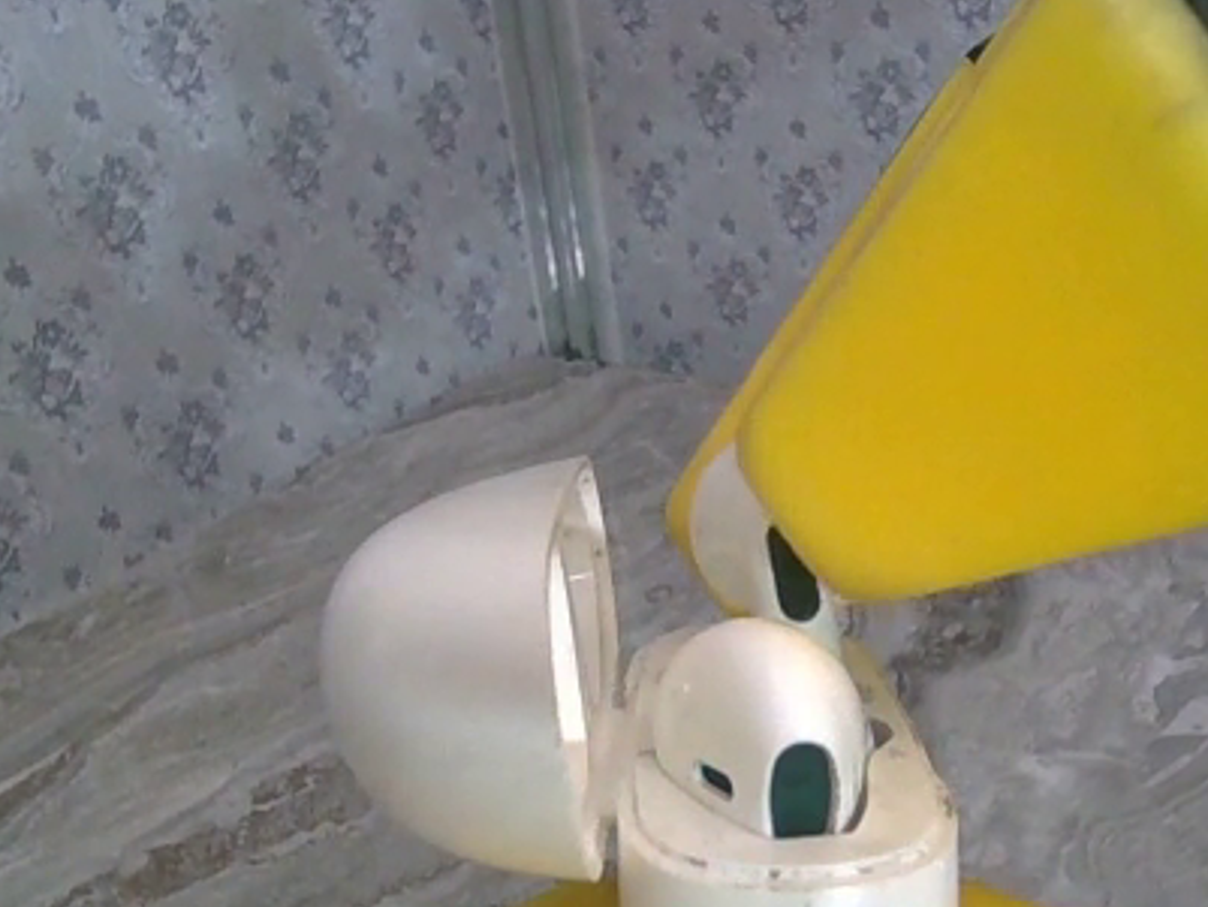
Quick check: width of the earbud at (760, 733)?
1.2 cm

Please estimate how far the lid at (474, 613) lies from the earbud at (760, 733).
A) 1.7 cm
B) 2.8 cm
A

